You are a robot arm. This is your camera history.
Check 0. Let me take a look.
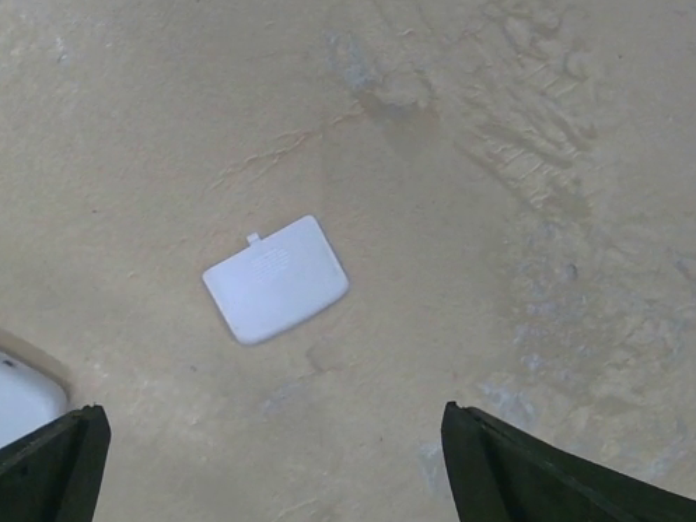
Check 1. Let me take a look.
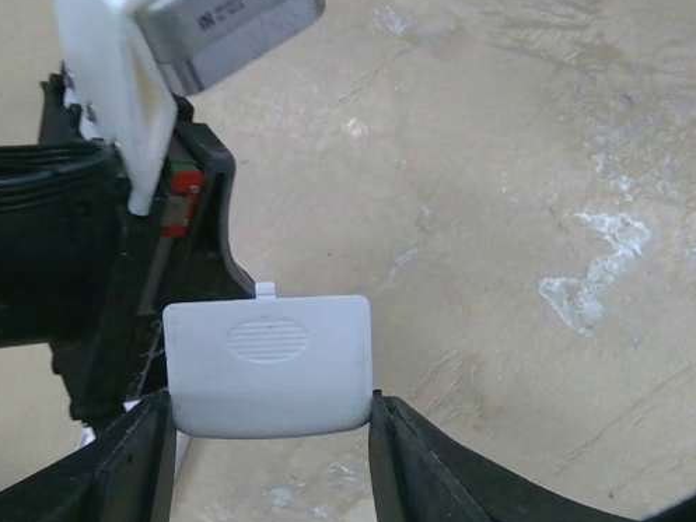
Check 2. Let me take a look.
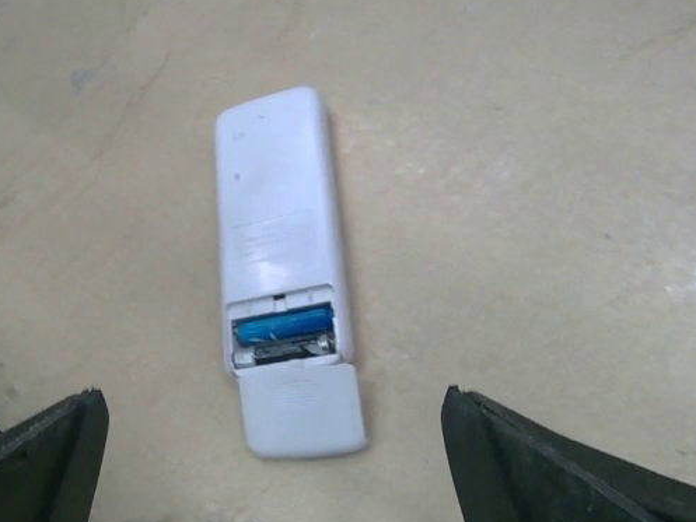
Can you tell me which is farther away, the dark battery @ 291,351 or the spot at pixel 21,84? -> the spot at pixel 21,84
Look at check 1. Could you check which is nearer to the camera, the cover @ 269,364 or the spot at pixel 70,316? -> the cover @ 269,364
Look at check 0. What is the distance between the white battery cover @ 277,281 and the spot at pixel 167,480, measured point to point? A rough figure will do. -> 4 in
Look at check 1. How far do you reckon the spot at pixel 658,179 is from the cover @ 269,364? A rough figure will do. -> 9 in
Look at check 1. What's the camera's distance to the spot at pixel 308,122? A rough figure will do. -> 13 in
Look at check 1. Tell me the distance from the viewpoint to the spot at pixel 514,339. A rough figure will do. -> 12 in
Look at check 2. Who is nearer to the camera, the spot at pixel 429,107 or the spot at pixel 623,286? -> the spot at pixel 623,286
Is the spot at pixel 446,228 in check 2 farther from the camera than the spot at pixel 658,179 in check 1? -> no
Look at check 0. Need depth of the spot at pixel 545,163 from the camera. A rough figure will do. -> 10 in
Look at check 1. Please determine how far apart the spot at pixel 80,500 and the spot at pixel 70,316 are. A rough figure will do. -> 4 in
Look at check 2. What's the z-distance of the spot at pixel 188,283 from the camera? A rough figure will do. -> 11 in
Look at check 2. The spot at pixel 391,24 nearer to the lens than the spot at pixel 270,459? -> no
